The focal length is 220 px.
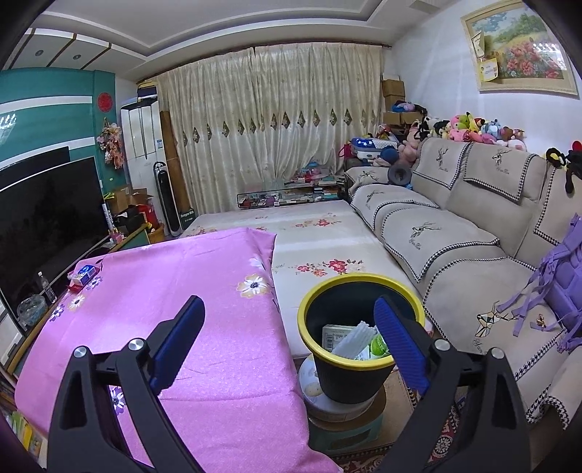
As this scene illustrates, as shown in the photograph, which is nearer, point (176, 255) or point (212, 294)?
point (212, 294)

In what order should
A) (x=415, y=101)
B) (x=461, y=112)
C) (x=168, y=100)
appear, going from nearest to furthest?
(x=461, y=112) < (x=415, y=101) < (x=168, y=100)

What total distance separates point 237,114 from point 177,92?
0.958 metres

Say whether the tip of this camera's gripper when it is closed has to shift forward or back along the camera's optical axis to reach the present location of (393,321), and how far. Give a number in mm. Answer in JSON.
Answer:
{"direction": "back", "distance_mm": 39}

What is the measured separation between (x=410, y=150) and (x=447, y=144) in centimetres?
52.1

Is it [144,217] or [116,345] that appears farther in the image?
[144,217]

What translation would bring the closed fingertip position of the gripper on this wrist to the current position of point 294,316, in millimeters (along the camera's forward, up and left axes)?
(863, -322, -22)

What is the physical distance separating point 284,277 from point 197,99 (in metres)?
2.608

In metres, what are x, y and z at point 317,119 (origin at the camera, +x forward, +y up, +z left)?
(2.532, 1.498, -0.348)

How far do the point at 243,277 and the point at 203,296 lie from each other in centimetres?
8.8

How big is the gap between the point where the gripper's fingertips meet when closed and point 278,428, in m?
0.167

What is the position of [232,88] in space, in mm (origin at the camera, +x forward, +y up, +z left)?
(2336, 1921, 722)

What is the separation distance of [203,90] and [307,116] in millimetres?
1427

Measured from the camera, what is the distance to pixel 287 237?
5.882 ft

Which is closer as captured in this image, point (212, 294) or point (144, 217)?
point (212, 294)

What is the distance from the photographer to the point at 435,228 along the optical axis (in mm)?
998

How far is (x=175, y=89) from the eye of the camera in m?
2.258

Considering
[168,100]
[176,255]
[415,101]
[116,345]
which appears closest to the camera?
[116,345]

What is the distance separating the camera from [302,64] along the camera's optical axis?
2.188 metres

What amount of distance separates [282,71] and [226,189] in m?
1.759

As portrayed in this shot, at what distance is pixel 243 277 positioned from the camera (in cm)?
42.6

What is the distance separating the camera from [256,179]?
2.927 m

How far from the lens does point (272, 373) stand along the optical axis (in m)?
0.239

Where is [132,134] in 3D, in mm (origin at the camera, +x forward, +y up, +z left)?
(1981, 1250, 1880)

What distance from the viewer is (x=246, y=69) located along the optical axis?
7.268 ft

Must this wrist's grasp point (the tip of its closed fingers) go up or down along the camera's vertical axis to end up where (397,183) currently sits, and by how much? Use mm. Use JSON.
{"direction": "up", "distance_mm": 559}

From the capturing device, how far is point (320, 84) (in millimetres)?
2313
